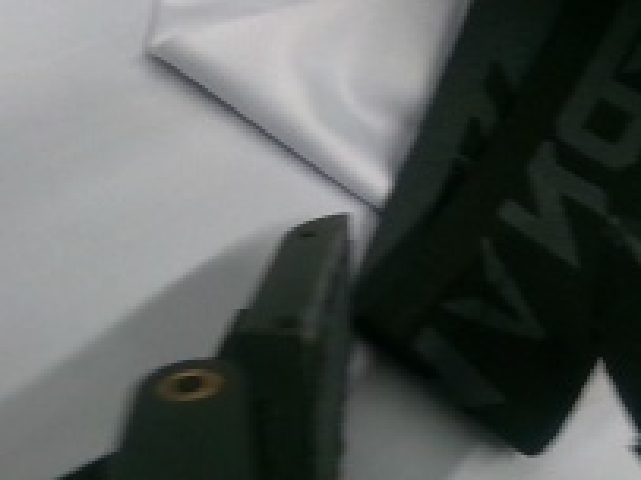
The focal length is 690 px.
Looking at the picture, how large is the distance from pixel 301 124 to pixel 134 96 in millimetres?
29

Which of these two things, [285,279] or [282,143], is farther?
[282,143]

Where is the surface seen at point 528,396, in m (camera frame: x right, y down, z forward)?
(0.033, 0.025, 0.105)

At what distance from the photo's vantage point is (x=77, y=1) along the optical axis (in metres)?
0.128

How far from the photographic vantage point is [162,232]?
4.40 inches

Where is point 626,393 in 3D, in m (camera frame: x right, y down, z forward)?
(0.039, 0.020, 0.083)

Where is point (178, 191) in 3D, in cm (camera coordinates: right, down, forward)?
(-2.3, -0.8, 11.6)

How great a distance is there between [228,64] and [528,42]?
0.176 ft

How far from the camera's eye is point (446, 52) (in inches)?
5.16

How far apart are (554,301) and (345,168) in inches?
1.75

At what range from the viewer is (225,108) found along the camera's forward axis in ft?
0.414

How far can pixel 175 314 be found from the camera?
10.6 centimetres

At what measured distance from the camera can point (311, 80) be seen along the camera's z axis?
125mm

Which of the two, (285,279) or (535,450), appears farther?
(535,450)

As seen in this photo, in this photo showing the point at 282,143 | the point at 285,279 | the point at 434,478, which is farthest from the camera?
the point at 282,143

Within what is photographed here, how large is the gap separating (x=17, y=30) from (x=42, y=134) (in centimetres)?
2.1

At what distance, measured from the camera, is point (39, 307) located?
0.331ft

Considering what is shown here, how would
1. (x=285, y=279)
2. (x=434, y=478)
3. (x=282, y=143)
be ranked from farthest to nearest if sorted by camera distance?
(x=282, y=143) > (x=434, y=478) > (x=285, y=279)

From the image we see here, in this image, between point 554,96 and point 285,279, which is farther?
point 554,96

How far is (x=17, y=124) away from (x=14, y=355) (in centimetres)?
3.7

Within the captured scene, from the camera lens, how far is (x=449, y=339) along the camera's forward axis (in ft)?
0.350

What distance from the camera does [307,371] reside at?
69mm

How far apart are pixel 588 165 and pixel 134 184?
76mm
